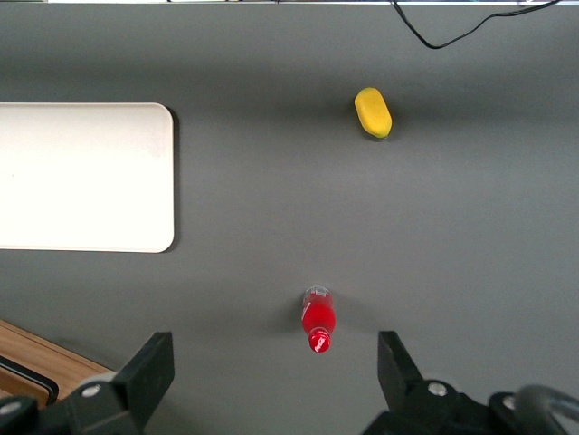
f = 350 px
measured depth of the spot at 175,353: 65.8 centimeters.
the coke bottle near 317,320 observed depth: 49.6 centimeters.
camera-to-spot at 480,370 distance: 63.7 centimeters.
the spot at 422,309 depth estimate: 63.3 centimeters.
spatial distance the spot at 366,420 to the coke bottle near 317,320: 30.3 centimeters.
viewer distance to the spot at 366,420: 65.3 centimeters.
the spot at 12,294 z distance from camera: 66.2 centimeters.
est. distance the spot at 480,370 to the spot at 28,209: 89.3 centimeters.
